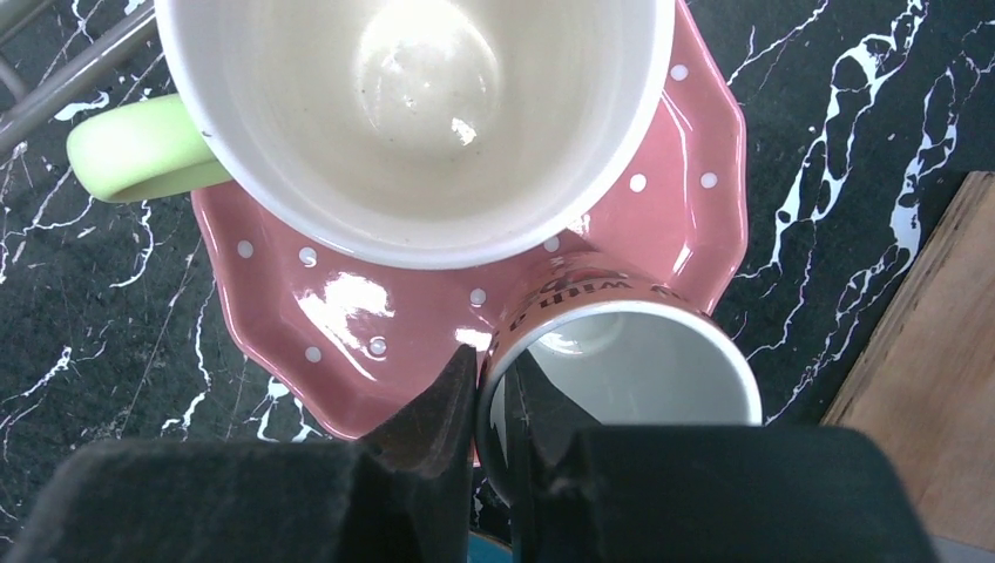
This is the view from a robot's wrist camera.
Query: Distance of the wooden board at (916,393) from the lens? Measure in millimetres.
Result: 246
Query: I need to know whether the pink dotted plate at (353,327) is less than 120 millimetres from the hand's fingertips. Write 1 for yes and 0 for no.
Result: 1
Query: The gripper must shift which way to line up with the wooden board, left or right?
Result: right
